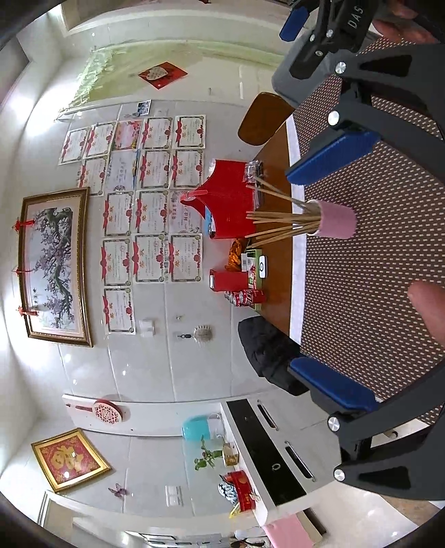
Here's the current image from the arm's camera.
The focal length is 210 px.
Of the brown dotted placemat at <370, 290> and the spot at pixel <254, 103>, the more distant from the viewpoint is the spot at pixel <254, 103>.
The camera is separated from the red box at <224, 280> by 43 inches.
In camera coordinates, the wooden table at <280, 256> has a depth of 32 inches.
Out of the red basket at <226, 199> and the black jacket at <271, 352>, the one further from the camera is the red basket.
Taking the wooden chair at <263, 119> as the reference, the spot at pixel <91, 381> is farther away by 8 inches.
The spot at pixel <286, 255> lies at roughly 30 inches from the camera.
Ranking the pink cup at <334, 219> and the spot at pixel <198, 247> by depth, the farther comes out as the spot at pixel <198, 247>.
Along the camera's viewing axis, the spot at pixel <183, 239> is 46 inches out.
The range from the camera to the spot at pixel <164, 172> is 44 inches.
